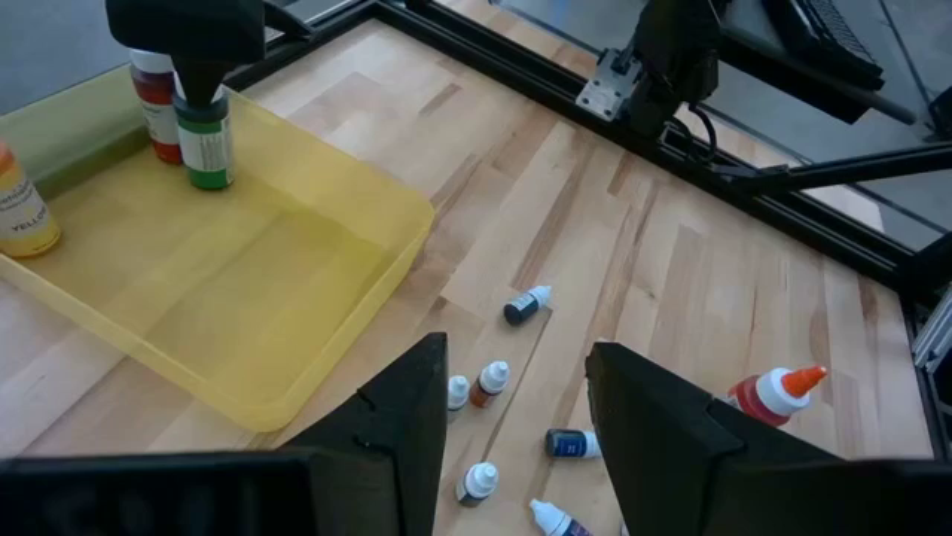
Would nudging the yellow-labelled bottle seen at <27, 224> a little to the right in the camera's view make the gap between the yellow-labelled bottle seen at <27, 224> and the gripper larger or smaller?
Smaller.
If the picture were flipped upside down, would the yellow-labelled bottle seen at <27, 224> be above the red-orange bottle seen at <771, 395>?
No.
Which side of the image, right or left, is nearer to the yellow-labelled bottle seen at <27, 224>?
Left.
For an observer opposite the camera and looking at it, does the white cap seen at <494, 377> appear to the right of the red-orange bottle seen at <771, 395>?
Yes.
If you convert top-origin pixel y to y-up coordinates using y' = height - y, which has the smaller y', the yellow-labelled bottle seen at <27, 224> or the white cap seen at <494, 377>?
The white cap.
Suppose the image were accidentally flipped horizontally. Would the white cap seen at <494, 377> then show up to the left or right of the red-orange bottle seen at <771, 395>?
Right.
